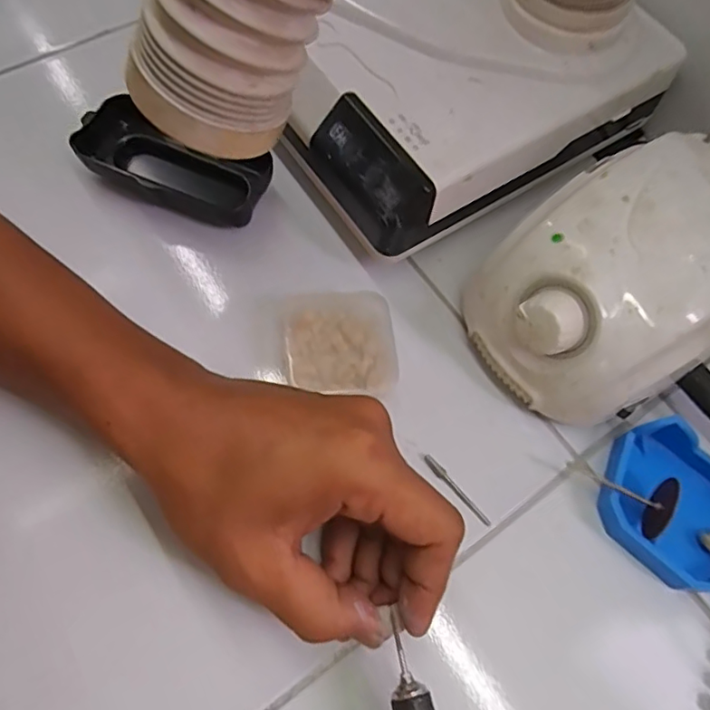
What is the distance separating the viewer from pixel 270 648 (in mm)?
246

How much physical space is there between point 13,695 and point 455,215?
0.30m

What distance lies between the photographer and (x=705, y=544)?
0.27 m

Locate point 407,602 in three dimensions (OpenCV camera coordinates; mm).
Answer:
(21, 98, 221)

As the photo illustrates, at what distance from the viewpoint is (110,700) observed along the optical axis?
23.4 cm

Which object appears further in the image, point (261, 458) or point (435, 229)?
point (435, 229)

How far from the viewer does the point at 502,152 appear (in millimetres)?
279

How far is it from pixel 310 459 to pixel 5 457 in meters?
0.16

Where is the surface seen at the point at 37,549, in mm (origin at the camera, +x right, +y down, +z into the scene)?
(-145, 89, 256)

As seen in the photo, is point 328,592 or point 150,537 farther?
point 150,537

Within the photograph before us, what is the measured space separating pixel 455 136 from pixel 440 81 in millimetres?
37

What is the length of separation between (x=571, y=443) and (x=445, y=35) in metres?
0.23

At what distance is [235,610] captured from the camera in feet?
0.82

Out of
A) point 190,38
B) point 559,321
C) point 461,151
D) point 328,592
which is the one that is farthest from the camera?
point 461,151

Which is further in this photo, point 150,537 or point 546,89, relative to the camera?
point 546,89

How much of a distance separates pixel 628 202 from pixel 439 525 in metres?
0.17

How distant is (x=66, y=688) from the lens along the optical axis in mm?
235

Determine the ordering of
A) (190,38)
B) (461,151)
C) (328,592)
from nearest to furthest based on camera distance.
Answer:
(190,38)
(328,592)
(461,151)

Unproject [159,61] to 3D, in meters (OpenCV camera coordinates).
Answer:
(-0.068, -0.102, 0.195)

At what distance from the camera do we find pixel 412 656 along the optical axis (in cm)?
24.7

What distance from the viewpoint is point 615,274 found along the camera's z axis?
246 millimetres

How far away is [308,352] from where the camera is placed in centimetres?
29.6

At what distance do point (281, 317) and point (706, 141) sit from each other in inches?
8.98
